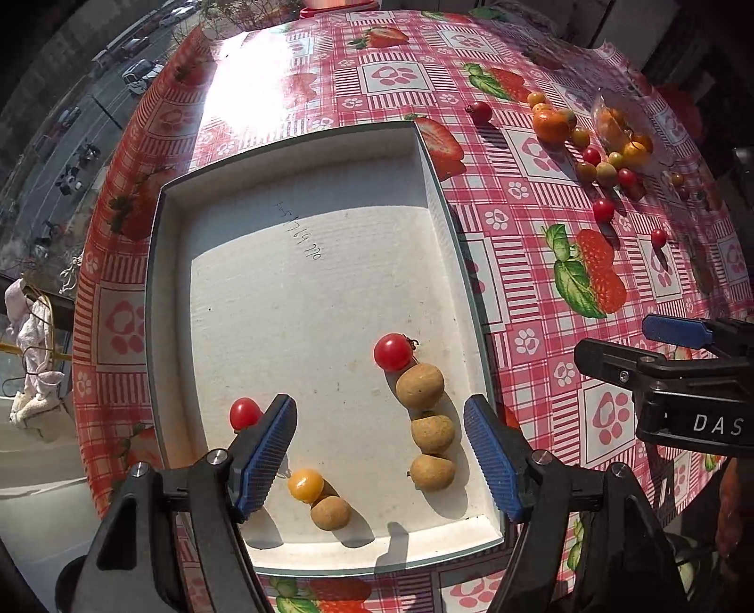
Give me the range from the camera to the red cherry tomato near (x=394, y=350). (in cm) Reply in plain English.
The red cherry tomato near (x=394, y=350) lies at roughly 16 centimetres from the camera.
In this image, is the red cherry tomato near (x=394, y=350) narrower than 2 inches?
yes
